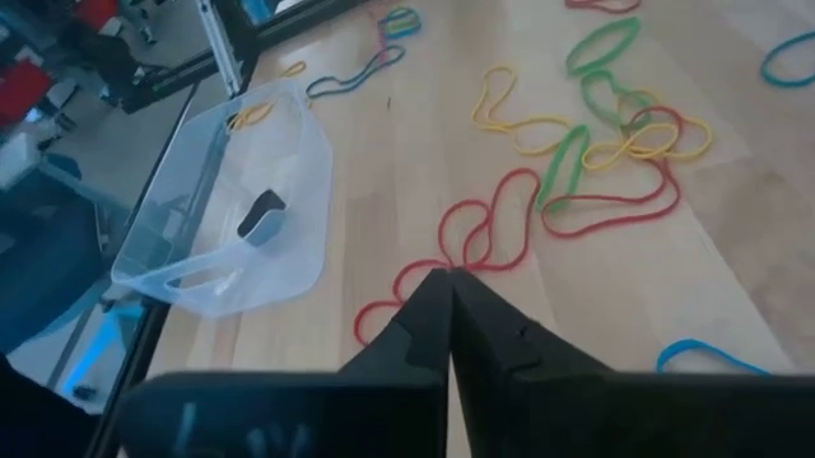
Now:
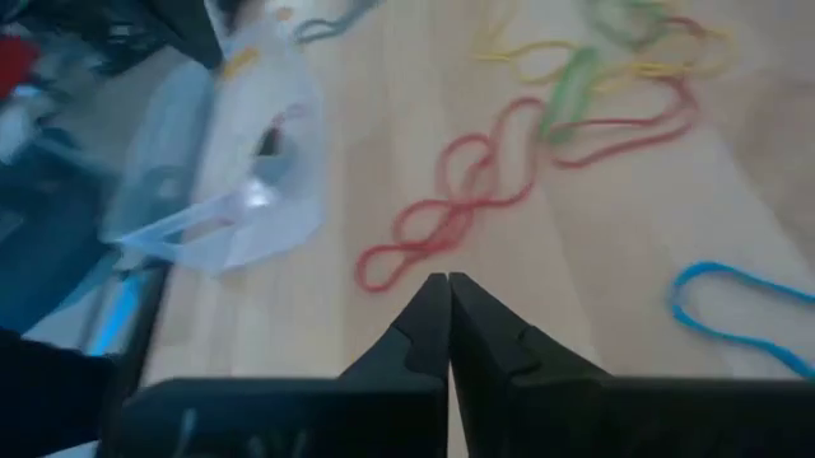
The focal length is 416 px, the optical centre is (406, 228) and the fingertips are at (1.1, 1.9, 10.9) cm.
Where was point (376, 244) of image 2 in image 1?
[375, 300]
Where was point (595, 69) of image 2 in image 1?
[587, 147]
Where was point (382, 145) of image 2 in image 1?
[385, 204]
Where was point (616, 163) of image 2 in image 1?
[607, 237]
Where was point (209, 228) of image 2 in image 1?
[210, 276]
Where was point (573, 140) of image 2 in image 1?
[567, 212]
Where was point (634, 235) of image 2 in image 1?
[622, 308]
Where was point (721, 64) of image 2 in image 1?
[700, 152]
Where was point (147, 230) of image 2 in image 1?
[152, 275]
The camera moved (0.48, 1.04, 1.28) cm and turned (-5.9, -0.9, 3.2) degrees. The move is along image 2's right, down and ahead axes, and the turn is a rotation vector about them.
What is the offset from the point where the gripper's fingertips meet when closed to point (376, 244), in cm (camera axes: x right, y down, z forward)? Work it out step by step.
Match in image 1: (375, 300)
Lens distortion: small
With the camera's turn undone = (375, 300) rotated by (5.9, 0.9, -3.2) degrees = (385, 258)
Disparity in y = 258 − 244 = 14 px
Pixels from centre = 258 − 228 = 30 px
Depth = (focal length × move down − pixels from centre × move ahead) ÷ disparity = (416 × 1.04 − 30 × 1.28) ÷ 14 = (432.64 − 38.4) ÷ 14 = 394.24 ÷ 14 = 28.2 cm
Right of the camera = (x − centre x) × depth ÷ focal length = (376 − 406) × 28.2 ÷ 416 = -2.0 cm
Down from the camera = (y − centre y) × depth ÷ focal length = (244 − 228) × 28.2 ÷ 416 = 1.1 cm
Offset = (right, down, depth) − fingertips = (-2.0, 1.1, 28.2) − (1.1, 1.9, 10.9) = (-3.1, -0.8, 17.3) cm
Between the fingers? no
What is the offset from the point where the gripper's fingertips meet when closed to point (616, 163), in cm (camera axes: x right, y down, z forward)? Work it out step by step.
Match in image 1: (607, 237)
Lens distortion: small, but the point shifts too little to triangulate reliably
Depth by eye ≈ 23.7 cm
Right of the camera ≈ 12.1 cm
Down from the camera ≈ -3.8 cm
Offset = (right, down, depth) − fingertips = (12.1, -3.8, 23.7) − (1.1, 1.9, 10.9) = (11.0, -5.7, 12.8) cm
Between the fingers? no
